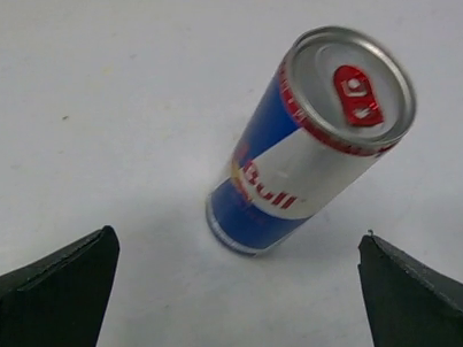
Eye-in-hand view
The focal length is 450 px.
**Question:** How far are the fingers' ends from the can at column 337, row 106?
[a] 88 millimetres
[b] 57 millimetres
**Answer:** [b] 57 millimetres

